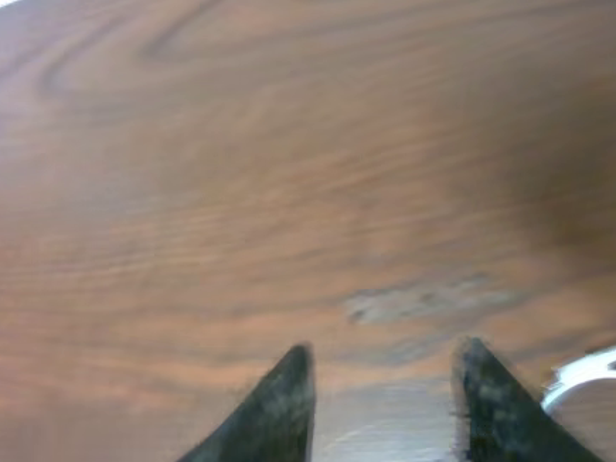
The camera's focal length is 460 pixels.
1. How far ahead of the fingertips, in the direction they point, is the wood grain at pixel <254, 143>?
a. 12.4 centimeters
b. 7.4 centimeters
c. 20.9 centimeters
c
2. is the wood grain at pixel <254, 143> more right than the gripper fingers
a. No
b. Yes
a
